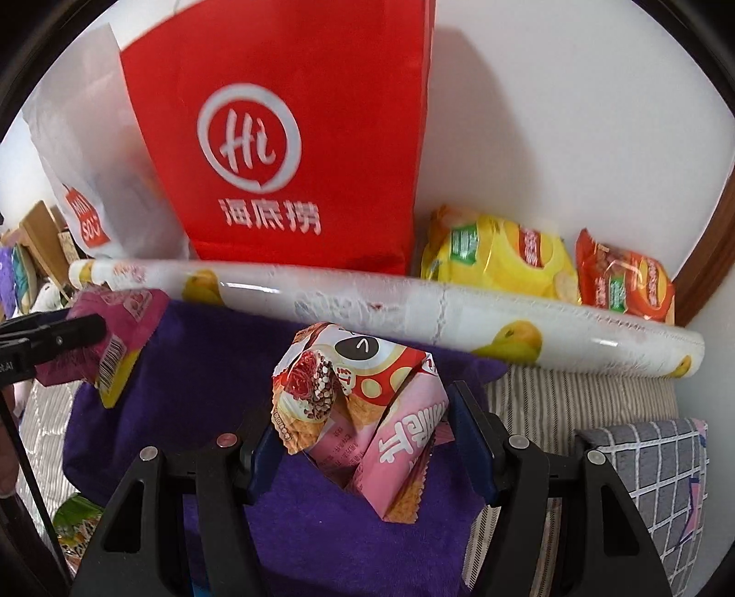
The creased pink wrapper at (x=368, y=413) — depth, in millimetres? About 87 mm from the camera.
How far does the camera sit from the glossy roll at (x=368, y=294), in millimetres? Somewhere near 191 mm.
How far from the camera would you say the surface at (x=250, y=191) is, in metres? That's 0.185 m.
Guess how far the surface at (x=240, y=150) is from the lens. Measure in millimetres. Around 156 mm.
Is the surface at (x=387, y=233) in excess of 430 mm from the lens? nope
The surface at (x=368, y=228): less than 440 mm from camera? yep
